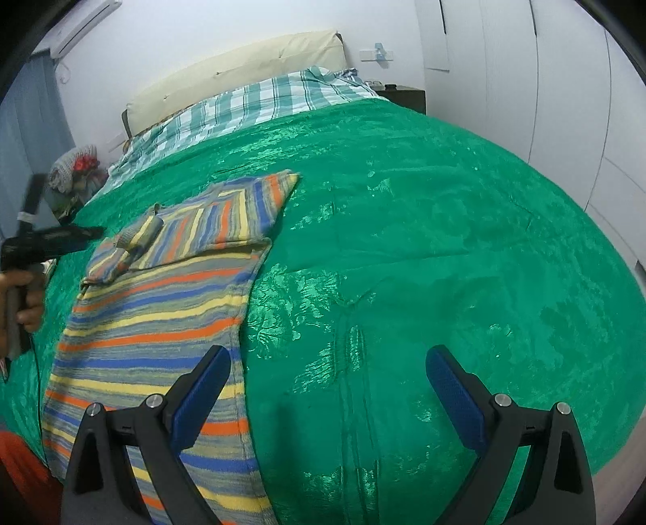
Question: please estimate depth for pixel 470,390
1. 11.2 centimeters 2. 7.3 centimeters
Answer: 2

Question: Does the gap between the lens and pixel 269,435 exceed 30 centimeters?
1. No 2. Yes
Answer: 1

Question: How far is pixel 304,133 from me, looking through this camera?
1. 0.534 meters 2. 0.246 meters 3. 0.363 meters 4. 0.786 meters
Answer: 1

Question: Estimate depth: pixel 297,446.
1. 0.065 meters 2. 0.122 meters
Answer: 2

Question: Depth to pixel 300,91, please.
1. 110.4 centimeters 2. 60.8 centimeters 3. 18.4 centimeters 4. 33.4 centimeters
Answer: 1

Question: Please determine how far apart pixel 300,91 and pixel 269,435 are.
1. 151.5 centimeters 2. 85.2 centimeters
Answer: 1

